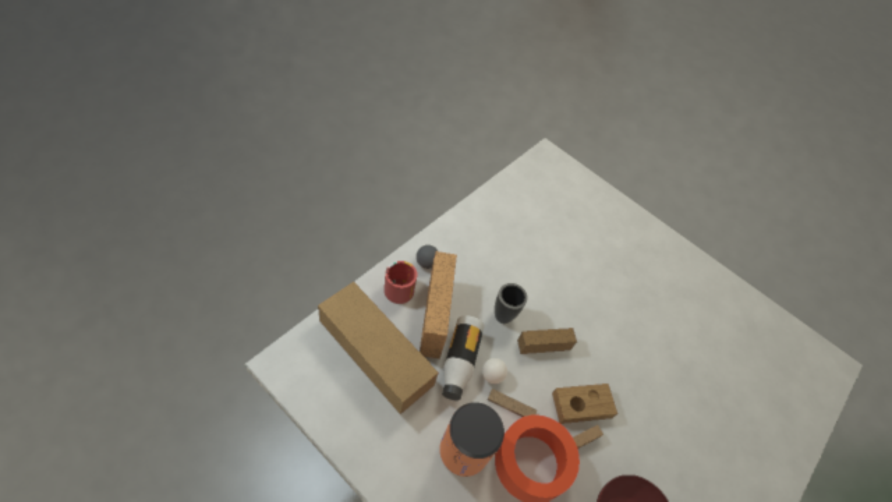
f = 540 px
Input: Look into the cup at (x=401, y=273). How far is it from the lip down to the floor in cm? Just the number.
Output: 5.3
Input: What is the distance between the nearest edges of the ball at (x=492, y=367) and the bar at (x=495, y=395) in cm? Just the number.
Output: 0.7
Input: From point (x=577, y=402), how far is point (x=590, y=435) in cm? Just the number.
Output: 5.8
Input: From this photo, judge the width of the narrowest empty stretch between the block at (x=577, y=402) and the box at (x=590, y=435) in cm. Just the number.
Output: 1.1
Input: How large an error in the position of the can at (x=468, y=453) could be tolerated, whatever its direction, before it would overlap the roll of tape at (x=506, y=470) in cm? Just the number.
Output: 0.9
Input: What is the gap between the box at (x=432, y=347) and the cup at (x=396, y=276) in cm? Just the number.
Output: 2.3
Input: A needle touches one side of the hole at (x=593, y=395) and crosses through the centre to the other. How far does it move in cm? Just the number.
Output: 1.8
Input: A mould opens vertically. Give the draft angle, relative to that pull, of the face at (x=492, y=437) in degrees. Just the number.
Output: 88
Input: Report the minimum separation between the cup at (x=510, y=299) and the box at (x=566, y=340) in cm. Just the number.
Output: 2.6
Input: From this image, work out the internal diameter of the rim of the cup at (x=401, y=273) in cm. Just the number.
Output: 4.5
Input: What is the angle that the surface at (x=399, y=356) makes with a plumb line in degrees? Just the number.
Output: 90
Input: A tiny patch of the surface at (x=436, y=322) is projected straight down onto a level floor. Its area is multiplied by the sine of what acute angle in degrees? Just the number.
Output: 90
